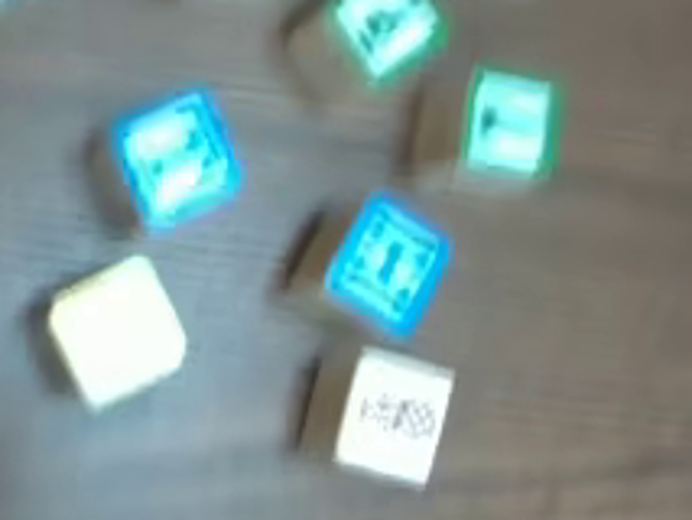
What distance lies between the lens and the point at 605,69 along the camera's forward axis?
0.394m

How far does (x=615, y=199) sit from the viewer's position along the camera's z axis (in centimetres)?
39.0

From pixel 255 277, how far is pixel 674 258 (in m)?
0.149

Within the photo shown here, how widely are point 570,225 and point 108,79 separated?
16.2 centimetres

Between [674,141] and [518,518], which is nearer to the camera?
[518,518]

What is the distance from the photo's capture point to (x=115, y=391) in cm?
28.2

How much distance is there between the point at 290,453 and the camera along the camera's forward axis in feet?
1.094

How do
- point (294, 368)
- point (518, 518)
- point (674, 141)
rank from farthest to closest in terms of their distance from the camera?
1. point (674, 141)
2. point (518, 518)
3. point (294, 368)

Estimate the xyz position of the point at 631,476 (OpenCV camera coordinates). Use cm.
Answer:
(9.2, 7.3, 38.2)

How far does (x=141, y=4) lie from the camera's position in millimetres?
329

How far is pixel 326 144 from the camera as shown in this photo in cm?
34.9

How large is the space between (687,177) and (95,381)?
0.225 m

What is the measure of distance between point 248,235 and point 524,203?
9.6 centimetres

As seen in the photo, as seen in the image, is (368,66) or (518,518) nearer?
(368,66)

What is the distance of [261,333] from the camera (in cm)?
33.4

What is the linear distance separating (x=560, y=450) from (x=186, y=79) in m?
0.173

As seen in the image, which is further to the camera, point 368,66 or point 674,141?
point 674,141

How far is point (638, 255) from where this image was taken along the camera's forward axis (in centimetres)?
39.2

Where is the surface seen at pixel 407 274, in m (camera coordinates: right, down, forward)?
(0.016, 0.005, 0.321)

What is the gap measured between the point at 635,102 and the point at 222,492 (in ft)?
0.638

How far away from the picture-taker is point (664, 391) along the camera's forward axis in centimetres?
39.0

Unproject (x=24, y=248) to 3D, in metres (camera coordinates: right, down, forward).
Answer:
(-0.095, -0.004, 0.306)

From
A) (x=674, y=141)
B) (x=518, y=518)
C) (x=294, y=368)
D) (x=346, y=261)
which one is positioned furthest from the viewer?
(x=674, y=141)
